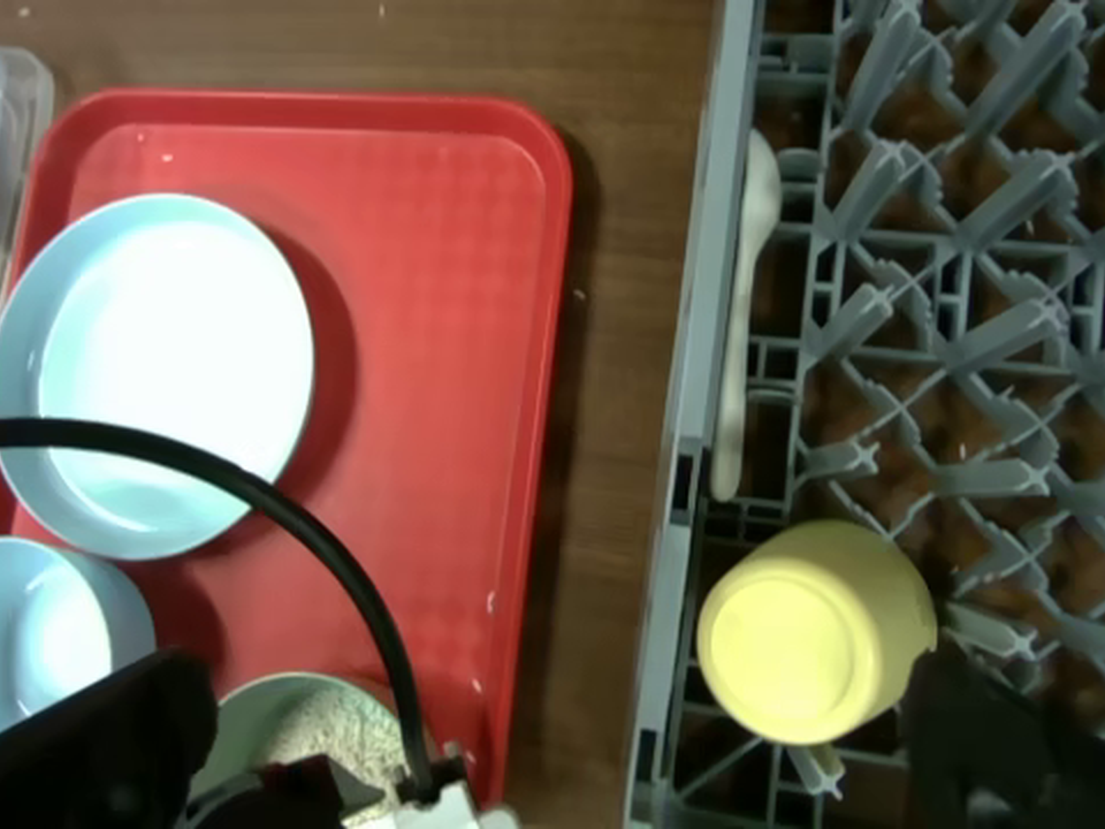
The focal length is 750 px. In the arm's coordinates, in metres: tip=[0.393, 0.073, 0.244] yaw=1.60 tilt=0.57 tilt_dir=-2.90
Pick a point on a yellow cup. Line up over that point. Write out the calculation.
Yellow cup: at (818, 625)
Spot straight below the gripper: (626, 559)
Offset right in the image ≈ 0.063 m
Offset up in the image ≈ -0.012 m
Image right, in the arm's axes = (cos(yaw), sin(yaw)) = (cos(1.60), sin(1.60)) = (-0.029, 1.000)
Image up, in the arm's axes = (-sin(yaw), cos(yaw)) = (-1.000, -0.029)
Move = offset right × image right + offset up × image up = 0.063 × (-0.029, 1.000) + (-0.012) × (-1.000, -0.029) = (0.010, 0.063) m
Target = tip + move = (0.393, 0.073) + (0.010, 0.063) = (0.403, 0.136) m
Distance to move = √(0.010² + 0.063²) = 0.064 m
Lined up before the move (within 0.02 m)? 0.064 ≥ 0.02, so no
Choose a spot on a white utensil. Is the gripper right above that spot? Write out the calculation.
White utensil: at (730, 473)
Spot straight below the gripper: (626, 559)
Offset right in the image ≈ 0.045 m
Offset up in the image ≈ 0.038 m
Image right, in the arm's axes = (cos(yaw), sin(yaw)) = (cos(1.60), sin(1.60)) = (-0.029, 1.000)
Image up, in the arm's axes = (-sin(yaw), cos(yaw)) = (-1.000, -0.029)
Move = offset right × image right + offset up × image up = 0.045 × (-0.029, 1.000) + 0.038 × (-1.000, -0.029) = (-0.039, 0.044) m
Target = tip + move = (0.393, 0.073) + (-0.039, 0.044) = (0.354, 0.117) m
Distance to move = √((-0.039)² + 0.044²) = 0.059 m
Lined up (within 0.02 m)? 0.059 ≥ 0.02, so no
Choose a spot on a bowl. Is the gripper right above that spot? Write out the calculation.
Bowl: at (24, 620)
Spot straight below the gripper: (626, 559)
Offset right in the image ≈ -0.309 m
Offset up in the image ≈ -0.038 m
Image right, in the arm's axes = (cos(yaw), sin(yaw)) = (cos(1.60), sin(1.60)) = (-0.029, 1.000)
Image up, in the arm's axes = (-sin(yaw), cos(yaw)) = (-1.000, -0.029)
Move = offset right × image right + offset up × image up = -0.309 × (-0.029, 1.000) + (-0.038) × (-1.000, -0.029) = (0.047, -0.308) m
Target = tip + move = (0.393, 0.073) + (0.047, -0.308) = (0.440, -0.235) m
Distance to move = √(0.047² + (-0.308)²) = 0.312 m
Lined up (within 0.02 m)? 0.312 ≥ 0.02, so no
